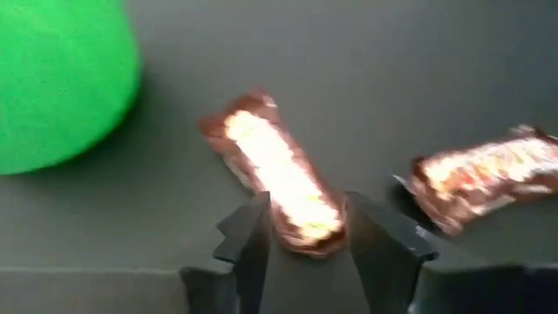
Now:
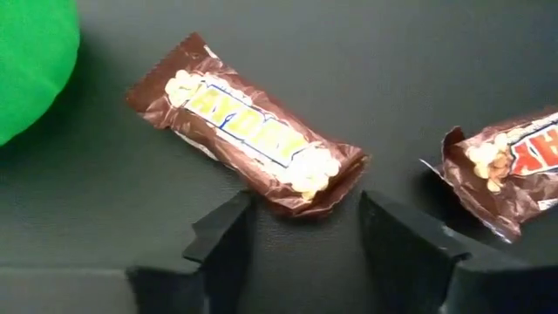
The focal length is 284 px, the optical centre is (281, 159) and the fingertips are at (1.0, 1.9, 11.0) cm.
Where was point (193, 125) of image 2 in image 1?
[240, 160]
